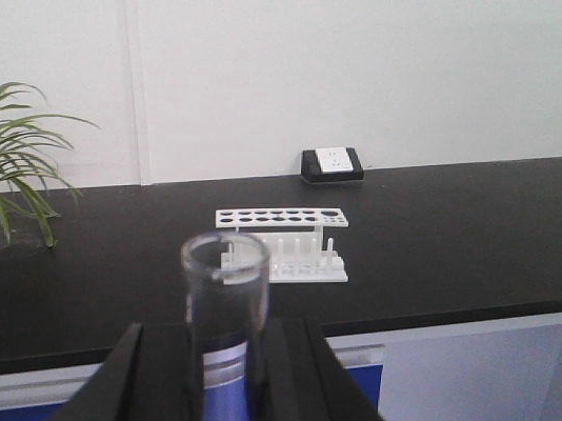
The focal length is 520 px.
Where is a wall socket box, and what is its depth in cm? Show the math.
Pixel: (324, 163)
Opposite edges: (301, 165), (360, 165)
Apparent size = 360 - 301 = 59 px
True size: about 15.5 cm
Distance from the camera = focal length * true size / apparent size = 520 * 15.5 / 59 = 136.6 cm
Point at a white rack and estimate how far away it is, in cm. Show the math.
Pixel: (299, 260)
Opposite edges: (282, 208), (282, 282)
Apparent size = 282 - 208 = 74 px
True size: about 13.1 cm
Distance from the camera = focal length * true size / apparent size = 520 * 13.1 / 74 = 92.1 cm
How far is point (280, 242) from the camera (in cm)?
88.0
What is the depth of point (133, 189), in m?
1.32
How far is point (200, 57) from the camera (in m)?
1.28
